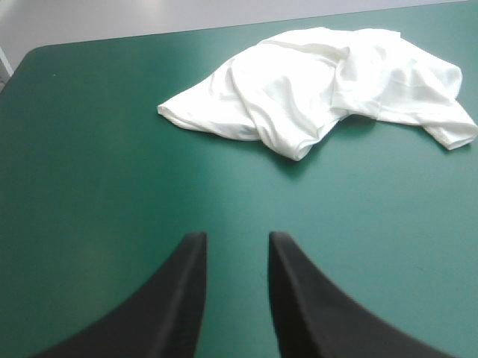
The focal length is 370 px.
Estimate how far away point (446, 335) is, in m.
0.284
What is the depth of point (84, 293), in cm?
32.8
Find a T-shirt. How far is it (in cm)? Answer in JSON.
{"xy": [328, 78], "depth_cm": 48.3}
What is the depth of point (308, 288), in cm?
8.2
